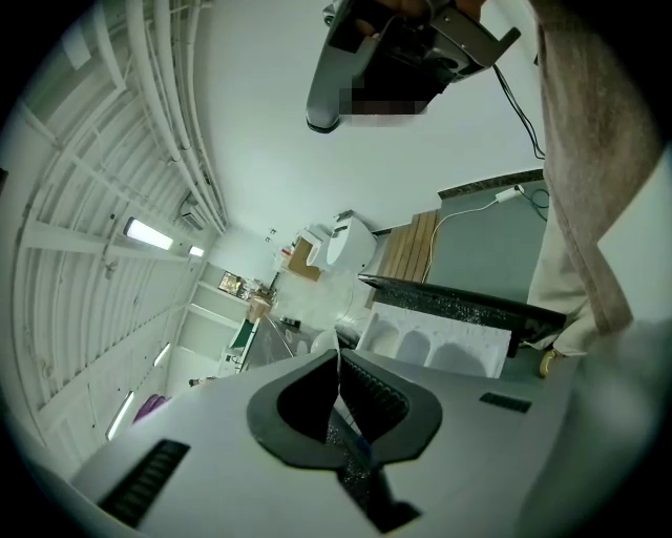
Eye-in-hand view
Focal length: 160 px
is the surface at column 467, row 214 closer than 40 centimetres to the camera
No
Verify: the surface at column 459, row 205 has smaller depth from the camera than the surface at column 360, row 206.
Yes
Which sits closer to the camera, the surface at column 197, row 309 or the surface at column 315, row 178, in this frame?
surface at column 315, row 178
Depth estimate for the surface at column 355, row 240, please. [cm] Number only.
182
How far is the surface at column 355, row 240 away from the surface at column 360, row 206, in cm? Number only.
39
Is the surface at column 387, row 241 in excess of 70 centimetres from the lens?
Yes
